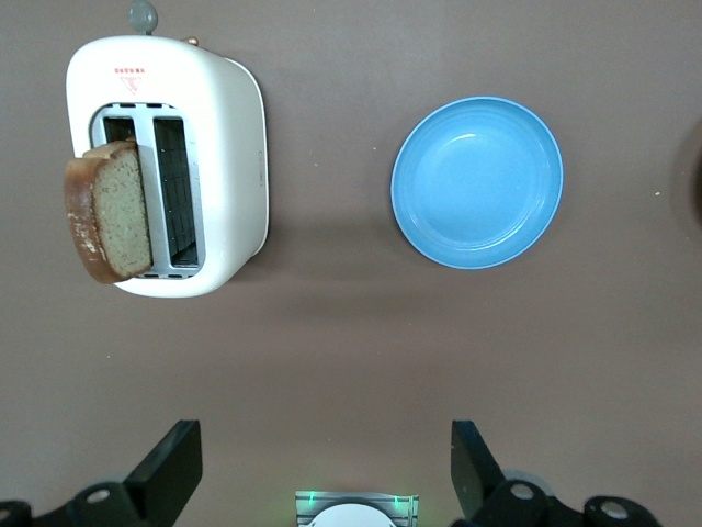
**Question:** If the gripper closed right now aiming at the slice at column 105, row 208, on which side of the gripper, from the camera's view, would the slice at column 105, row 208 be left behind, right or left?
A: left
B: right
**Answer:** A

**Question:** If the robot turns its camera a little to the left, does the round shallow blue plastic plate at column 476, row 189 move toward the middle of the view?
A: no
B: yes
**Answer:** A

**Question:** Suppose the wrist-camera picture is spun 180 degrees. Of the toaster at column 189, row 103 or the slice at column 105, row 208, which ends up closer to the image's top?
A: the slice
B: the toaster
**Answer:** A

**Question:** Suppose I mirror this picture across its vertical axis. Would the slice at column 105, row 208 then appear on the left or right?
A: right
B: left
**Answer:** A

